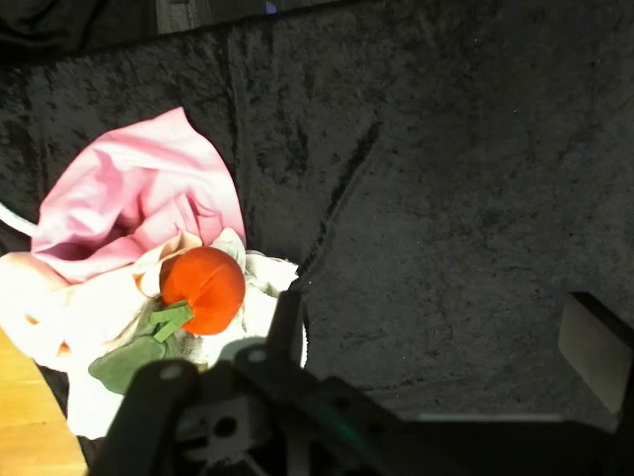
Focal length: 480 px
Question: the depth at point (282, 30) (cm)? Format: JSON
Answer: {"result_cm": 45.6}

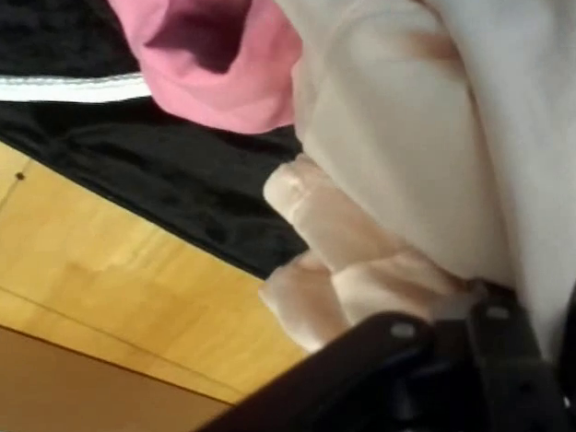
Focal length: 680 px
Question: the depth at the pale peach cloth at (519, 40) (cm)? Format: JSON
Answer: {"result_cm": 13.6}

